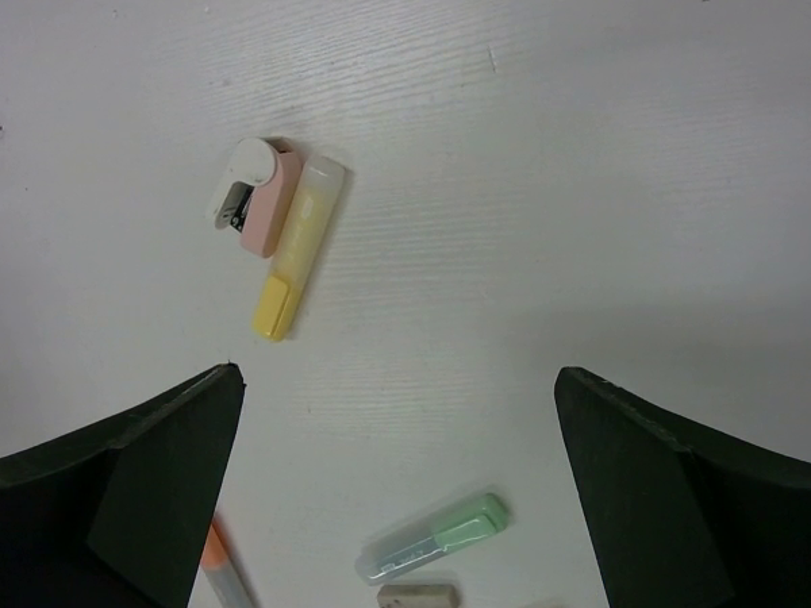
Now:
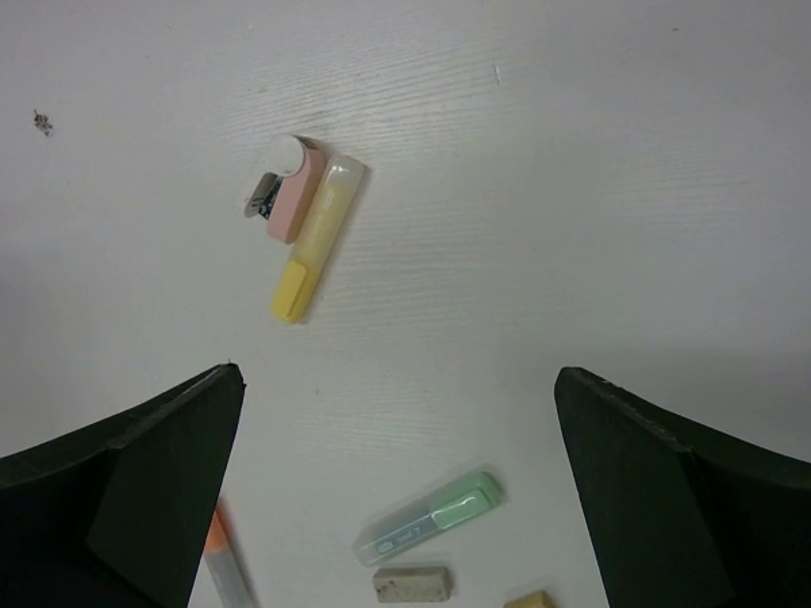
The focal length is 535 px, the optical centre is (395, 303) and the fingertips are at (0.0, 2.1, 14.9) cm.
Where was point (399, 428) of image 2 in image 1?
[398, 448]
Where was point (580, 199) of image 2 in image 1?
[590, 201]
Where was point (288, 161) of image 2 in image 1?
[258, 169]
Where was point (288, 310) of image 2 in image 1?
[271, 327]
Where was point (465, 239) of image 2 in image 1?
[462, 248]
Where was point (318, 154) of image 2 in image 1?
[292, 157]
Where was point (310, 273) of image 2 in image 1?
[292, 290]
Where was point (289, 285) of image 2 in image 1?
[271, 302]
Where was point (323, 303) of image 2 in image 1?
[309, 317]
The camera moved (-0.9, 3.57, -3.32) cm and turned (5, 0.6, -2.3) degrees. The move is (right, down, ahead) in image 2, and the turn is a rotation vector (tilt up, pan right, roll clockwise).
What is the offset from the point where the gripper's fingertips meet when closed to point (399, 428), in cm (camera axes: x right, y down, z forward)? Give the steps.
In image 1: (398, 448)
Lens distortion: small
Corrected for the turn = (398, 448) rotated by (-5, -0.6, 2.3) degrees = (385, 499)
Shift in y = 499 - 428 = 71 px
Pixels from centre = 499 - 303 = 196 px
Depth = (focal length * move down - pixels from centre * move ahead) / shift = (535 * 3.57 - 196 * (-3.32)) / 71 = (1909.95 - (-650.72)) / 71 = 2560.67 / 71 = 36.1 cm
Right of the camera = (x - centre x) * depth / focal length = (399 - 395) * 36.1 / 535 = 0.3 cm
Down from the camera = (y - centre y) * depth / focal length = (428 - 303) * 36.1 / 535 = 8.4 cm
Offset = (right, down, depth) - fingertips = (0.3, 8.4, 36.1) - (0.0, 2.1, 14.9) = (0.3, 6.3, 21.2) cm
If I closed now, would that point be between the fingertips? no
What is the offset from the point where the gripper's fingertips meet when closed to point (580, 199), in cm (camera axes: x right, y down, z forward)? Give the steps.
In image 1: (590, 201)
Lens distortion: small
Corrected for the turn = (590, 201) rotated by (-5, -0.6, 2.3) degrees = (584, 257)
Shift in y = 257 - 199 = 58 px
Pixels from centre = 257 - 303 = -46 px
Depth = (focal length * move down - pixels from centre * move ahead) / shift = (535 * 3.57 - (-46) * (-3.32)) / 58 = (1909.95 - 152.72) / 58 = 1757.23 / 58 = 30.3 cm
Right of the camera = (x - centre x) * depth / focal length = (580 - 395) * 30.3 / 535 = 10.5 cm
Down from the camera = (y - centre y) * depth / focal length = (199 - 303) * 30.3 / 535 = -5.9 cm
Offset = (right, down, depth) - fingertips = (10.5, -5.9, 30.3) - (0.0, 2.1, 14.9) = (10.5, -8.0, 15.4) cm
If I closed now, would that point be between the fingertips? no
